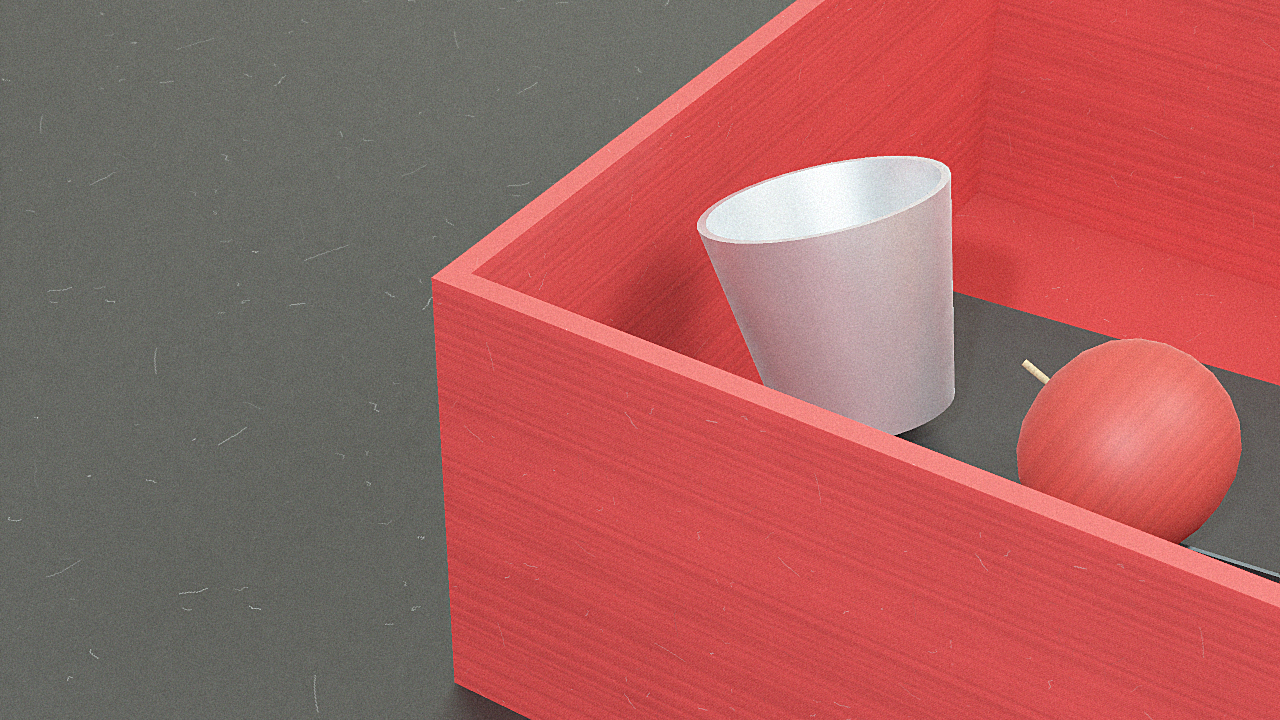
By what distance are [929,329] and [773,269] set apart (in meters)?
0.06

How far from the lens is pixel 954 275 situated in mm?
998

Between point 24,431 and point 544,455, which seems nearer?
point 544,455

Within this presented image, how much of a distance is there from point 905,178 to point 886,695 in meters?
0.19

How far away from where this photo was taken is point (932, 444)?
0.78 m

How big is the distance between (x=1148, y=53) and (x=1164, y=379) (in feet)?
1.01

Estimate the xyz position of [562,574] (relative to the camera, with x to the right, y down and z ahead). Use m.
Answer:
(-0.025, 0.069, 0.730)

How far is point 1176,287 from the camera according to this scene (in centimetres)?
99.1

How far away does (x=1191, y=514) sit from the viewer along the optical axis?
2.297 ft

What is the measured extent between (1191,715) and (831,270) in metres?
0.19

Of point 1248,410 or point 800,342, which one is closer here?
point 800,342

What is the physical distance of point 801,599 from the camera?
2.209 feet

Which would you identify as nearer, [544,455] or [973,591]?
[973,591]

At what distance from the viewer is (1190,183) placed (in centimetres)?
98.9

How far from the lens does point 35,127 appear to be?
110.3 centimetres

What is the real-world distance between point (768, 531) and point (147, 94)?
0.57m

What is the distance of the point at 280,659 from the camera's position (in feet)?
2.63

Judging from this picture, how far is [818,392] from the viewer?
2.438ft

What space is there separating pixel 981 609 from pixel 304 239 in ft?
1.56

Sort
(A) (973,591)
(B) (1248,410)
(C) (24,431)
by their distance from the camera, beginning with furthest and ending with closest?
1. (C) (24,431)
2. (B) (1248,410)
3. (A) (973,591)

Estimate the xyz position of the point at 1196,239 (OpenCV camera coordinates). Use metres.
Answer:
(0.245, -0.053, 1.001)

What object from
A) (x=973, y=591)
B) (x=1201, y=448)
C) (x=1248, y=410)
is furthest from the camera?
(x=1248, y=410)

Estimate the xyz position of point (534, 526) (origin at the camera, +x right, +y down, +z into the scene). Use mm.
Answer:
(-34, 53, 726)
